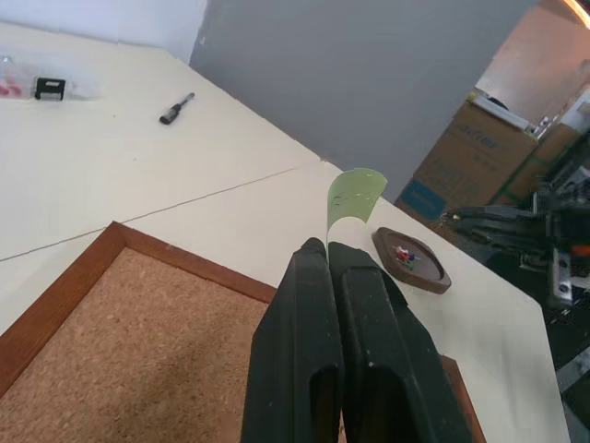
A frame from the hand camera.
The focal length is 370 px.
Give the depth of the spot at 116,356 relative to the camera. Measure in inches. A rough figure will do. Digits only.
7
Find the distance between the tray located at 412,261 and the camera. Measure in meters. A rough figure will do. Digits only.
0.44
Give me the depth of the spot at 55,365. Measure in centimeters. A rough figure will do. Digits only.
17
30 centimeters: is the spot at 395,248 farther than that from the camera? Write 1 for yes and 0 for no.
1
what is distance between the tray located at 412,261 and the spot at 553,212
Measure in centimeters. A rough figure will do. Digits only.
18
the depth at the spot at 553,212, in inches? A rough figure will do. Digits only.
11
